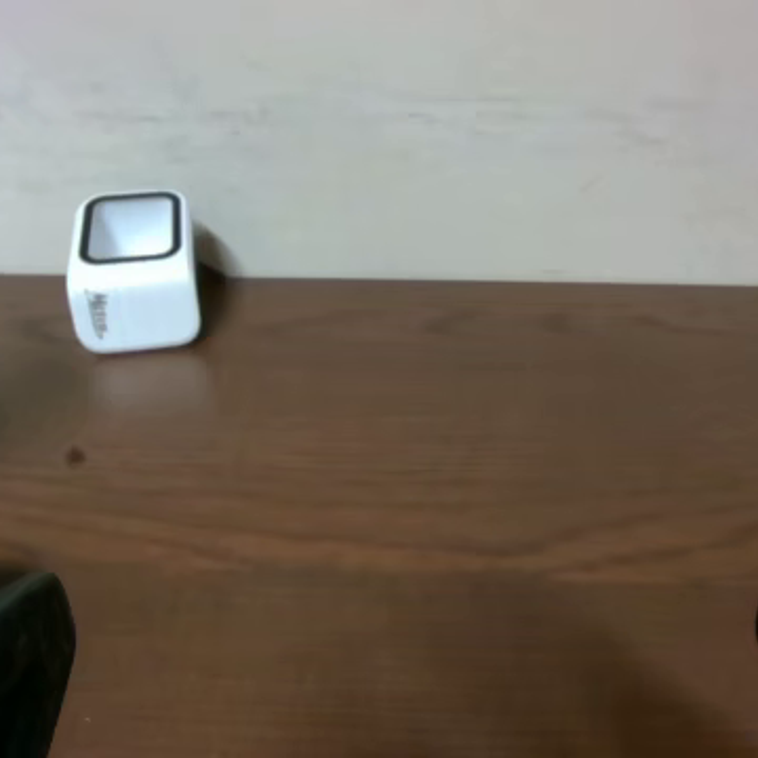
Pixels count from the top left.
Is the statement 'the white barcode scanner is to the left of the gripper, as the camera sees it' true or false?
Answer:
True
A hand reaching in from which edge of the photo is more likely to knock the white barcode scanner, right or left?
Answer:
Left
